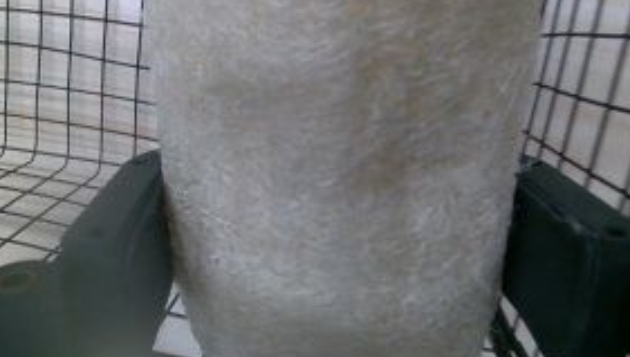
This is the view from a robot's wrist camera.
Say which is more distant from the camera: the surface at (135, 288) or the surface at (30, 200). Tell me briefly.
Looks like the surface at (30, 200).
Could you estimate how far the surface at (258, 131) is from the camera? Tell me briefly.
The camera is 6.4 centimeters from the surface at (258, 131).
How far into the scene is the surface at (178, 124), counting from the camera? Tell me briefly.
That's 7.0 centimeters.
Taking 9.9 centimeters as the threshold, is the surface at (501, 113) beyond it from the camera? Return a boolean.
false
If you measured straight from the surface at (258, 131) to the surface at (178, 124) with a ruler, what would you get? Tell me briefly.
Straight line: 1.4 centimeters.
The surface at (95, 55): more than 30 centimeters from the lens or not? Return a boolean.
false
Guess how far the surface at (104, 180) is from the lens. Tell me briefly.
That's 17.9 centimeters.
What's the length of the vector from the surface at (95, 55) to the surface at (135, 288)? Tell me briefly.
About 12.5 centimeters.
